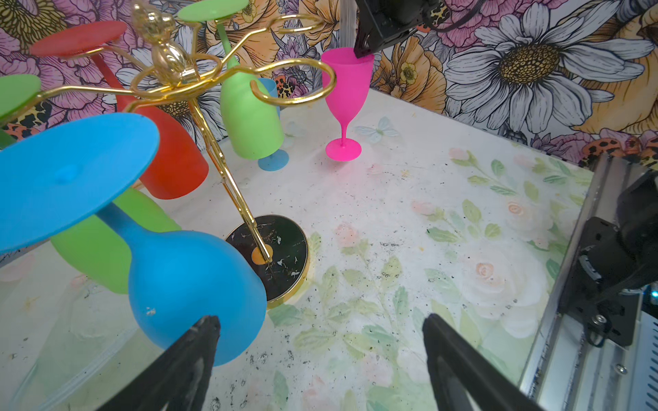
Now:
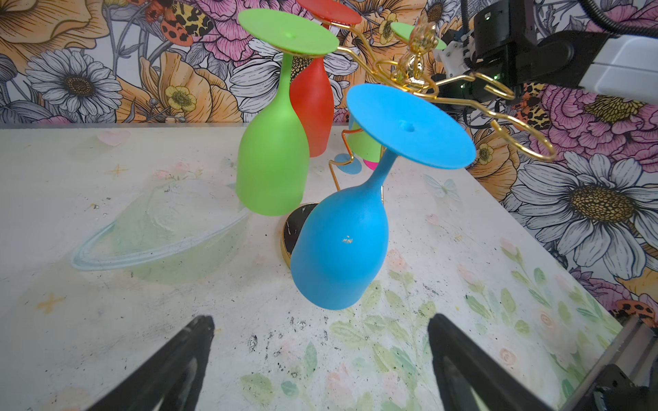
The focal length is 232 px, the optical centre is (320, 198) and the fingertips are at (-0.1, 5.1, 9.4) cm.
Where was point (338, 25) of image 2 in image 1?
[93, 52]
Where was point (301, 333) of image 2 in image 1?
[264, 367]
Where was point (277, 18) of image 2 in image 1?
out of view
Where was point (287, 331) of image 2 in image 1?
[249, 373]
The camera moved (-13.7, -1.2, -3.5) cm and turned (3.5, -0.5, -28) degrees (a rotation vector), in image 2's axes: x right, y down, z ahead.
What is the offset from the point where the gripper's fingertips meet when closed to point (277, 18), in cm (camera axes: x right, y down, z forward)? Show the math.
Same point in image 1: out of view, so can't triangulate
Depth by eye ≈ 18.6 cm
Right of the camera ≈ -3.5 cm
Down from the camera ≈ -13.5 cm
From the fingertips = (right, down, depth) - fingertips = (-3.5, -13.5, 18.6) - (-0.1, 5.1, 9.4) = (-3.4, -18.6, 9.2) cm
Is that point where the fingertips would close? no
